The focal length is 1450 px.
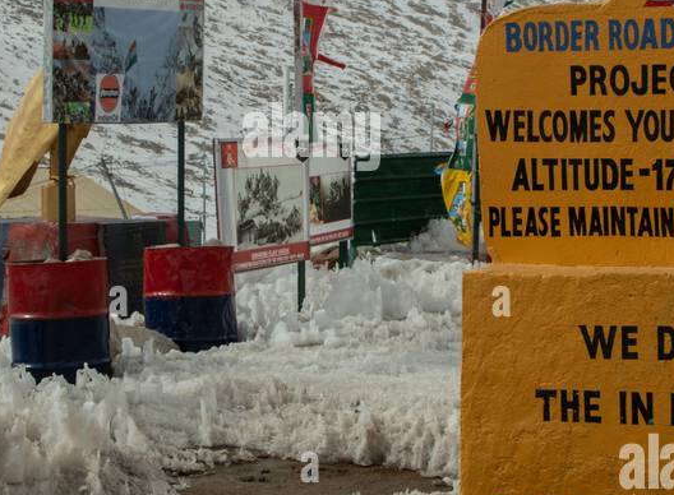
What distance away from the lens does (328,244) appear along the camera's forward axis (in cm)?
1671

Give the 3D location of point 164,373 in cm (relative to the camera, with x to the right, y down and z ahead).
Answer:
(-132, 96, 1109)

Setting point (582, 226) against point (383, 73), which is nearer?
point (582, 226)

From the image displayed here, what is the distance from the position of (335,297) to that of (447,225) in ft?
41.2

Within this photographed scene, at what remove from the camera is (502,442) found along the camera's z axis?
19.1ft

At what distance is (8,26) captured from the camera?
5319cm

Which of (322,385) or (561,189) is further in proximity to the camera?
(322,385)

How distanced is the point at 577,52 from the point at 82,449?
369 cm

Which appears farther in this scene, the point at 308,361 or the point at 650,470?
the point at 308,361

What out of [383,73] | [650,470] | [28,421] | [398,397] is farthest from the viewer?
[383,73]

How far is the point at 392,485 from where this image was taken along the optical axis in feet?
26.7

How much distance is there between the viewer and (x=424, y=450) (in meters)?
8.62

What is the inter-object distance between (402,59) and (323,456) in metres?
54.4

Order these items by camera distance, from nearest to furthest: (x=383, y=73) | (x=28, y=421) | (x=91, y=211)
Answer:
1. (x=28, y=421)
2. (x=91, y=211)
3. (x=383, y=73)

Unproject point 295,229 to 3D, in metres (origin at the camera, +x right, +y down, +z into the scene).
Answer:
(-0.44, -0.20, 15.24)

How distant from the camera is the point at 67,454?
25.8 feet

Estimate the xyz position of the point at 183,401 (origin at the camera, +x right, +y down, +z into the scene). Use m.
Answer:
(-1.05, 1.05, 9.93)

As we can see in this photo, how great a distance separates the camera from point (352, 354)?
12348 millimetres

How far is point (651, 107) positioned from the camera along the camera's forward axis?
585cm

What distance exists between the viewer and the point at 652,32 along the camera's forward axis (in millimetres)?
5817

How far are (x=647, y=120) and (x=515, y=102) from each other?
1.78 feet

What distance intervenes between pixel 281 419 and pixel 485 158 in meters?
4.01

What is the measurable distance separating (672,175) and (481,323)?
38.1 inches
